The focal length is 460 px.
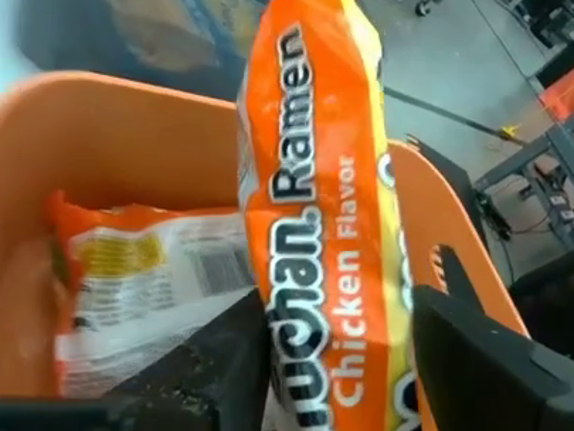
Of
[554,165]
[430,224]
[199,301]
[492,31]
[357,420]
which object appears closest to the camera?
[357,420]

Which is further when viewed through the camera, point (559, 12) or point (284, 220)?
point (559, 12)

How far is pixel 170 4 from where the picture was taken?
9.51 inches

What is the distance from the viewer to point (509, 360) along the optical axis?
0.067m

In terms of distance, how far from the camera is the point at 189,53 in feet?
0.767

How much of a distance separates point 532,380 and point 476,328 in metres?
0.018

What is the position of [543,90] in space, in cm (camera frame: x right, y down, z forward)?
(234.3, -114.6, 412.8)

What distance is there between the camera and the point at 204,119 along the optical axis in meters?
0.163

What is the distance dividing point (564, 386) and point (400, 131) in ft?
7.785

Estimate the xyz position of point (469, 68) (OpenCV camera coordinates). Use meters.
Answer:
(1.420, -1.139, 3.533)

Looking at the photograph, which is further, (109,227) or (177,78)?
(177,78)

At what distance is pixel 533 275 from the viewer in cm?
205.1

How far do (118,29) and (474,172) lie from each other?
8.633ft

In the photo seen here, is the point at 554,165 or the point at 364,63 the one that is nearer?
the point at 364,63

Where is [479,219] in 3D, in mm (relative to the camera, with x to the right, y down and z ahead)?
(990, 19, 2326)

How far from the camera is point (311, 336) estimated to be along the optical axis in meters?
0.083

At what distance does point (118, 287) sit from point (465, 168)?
2.634 meters

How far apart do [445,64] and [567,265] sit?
186.9cm

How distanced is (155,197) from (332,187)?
0.369 ft

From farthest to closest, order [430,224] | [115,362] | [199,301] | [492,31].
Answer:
[492,31], [430,224], [199,301], [115,362]

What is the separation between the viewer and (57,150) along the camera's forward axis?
143mm

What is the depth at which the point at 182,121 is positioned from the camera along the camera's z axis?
0.160 metres

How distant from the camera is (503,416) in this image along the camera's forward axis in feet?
0.214
